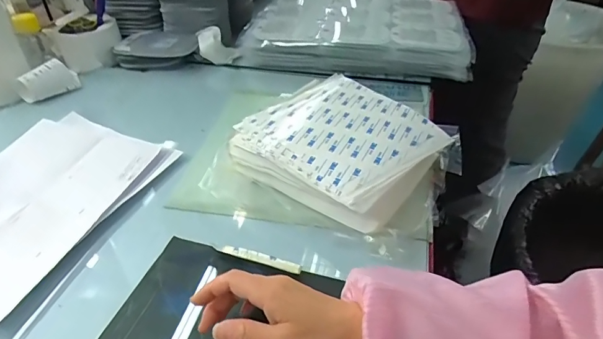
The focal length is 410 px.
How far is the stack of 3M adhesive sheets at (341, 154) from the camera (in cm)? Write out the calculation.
Edges: (246, 116), (408, 197)
True span ~ 23.7 cm
Span in the image = sqrt((408 - 246)**2 + (197 - 116)**2) = 181 px
Distance from the camera = focal length * true span / span in the image = 410 * 23.7 / 181 = 53.7 cm
